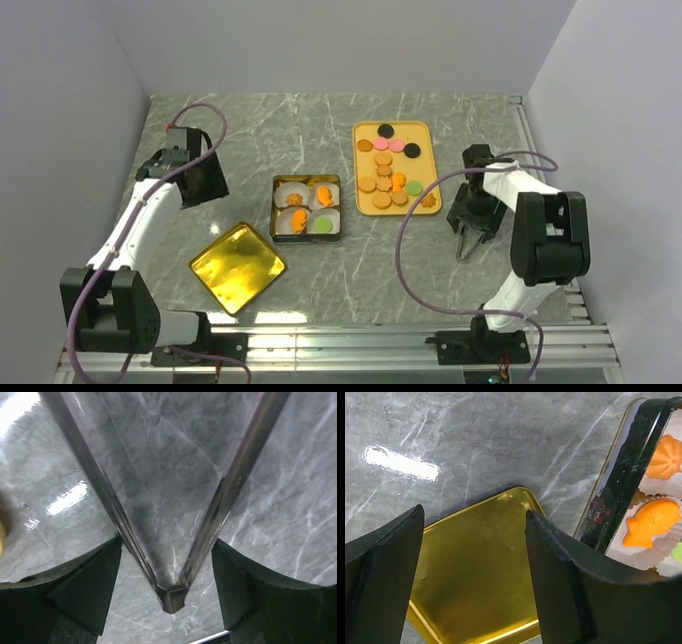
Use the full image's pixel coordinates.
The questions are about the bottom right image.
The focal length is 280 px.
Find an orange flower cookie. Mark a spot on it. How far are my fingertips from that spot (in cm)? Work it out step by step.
Where the fingertips would meet: at (473, 514), depth ≈ 14.9 cm
Orange flower cookie: at (670, 457), depth ≈ 25.7 cm
Forward = object depth − fingertip depth = 25.7 − 14.9 = 10.8 cm
Right of the fingertips ≈ 17.8 cm
Down from the fingertips ≈ -4.0 cm
Distance = √(forward² + right² + down²) = √(10.8² + 17.8² + (-4.0)²) = 21.2 cm
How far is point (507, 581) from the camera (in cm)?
30.5
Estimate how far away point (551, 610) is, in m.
0.092
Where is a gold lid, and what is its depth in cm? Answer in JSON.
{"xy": [479, 586], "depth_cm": 30.5}
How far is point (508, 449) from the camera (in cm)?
26.1
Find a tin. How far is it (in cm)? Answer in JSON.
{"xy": [614, 501], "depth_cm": 24.0}
